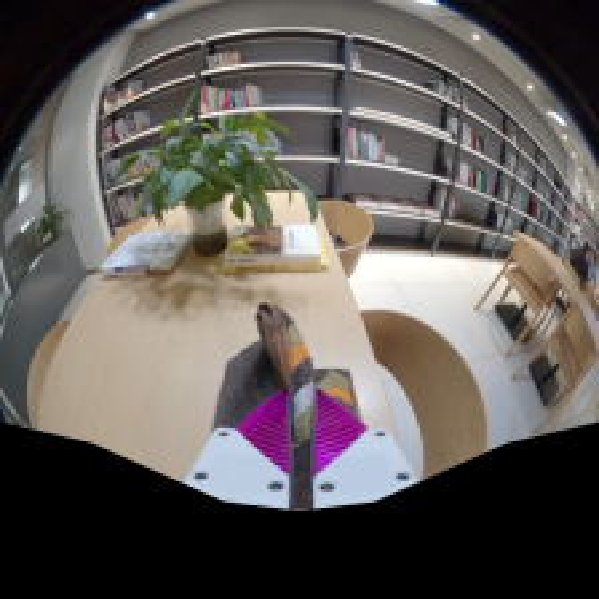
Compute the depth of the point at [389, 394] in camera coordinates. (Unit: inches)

I'd say 41.1 in.

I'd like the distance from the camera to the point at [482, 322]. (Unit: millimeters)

Looks like 1422 mm.

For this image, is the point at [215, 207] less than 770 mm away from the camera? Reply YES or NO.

YES

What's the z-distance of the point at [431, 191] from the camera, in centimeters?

About 196.3 cm from the camera.

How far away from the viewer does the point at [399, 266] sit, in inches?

Around 76.5 in.

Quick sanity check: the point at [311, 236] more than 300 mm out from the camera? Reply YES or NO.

YES

